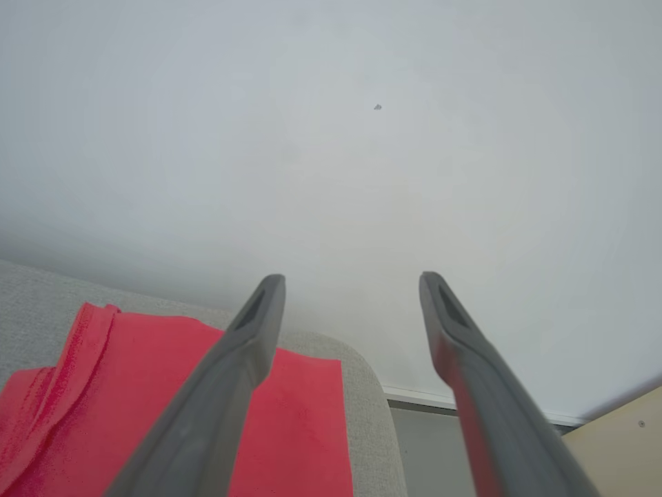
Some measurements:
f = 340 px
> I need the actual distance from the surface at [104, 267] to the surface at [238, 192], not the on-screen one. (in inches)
Around 7.7 in.
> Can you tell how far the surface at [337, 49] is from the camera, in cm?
Around 30.0 cm.
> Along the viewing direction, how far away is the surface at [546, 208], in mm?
Around 389 mm.
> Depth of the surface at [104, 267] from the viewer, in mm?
Around 423 mm.
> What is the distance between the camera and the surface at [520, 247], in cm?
Around 42.0 cm.
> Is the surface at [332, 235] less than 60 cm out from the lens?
Yep.
